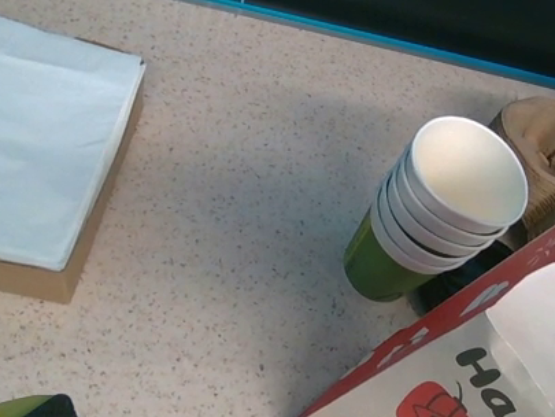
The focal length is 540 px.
Question: How far away from the viewer does the point at (521, 61) sit?
[a] 73.3 centimetres [b] 106.6 centimetres
Answer: a

Question: Distance of the point at (428, 384) relative to the point at (2, 303)?
[a] 14.7 centimetres [b] 31.7 centimetres
Answer: b

Question: Does the point at (424, 115) or the point at (195, 161) sit farther from the camera?
[a] the point at (195, 161) [b] the point at (424, 115)
Answer: b

Question: Determine the distance from the point at (195, 161) to the point at (424, 115).
[a] 52.6 centimetres [b] 28.1 centimetres
Answer: b

Question: What distance is the point at (428, 384) from the camera at?
[a] 21.9 centimetres [b] 34.6 centimetres
Answer: a

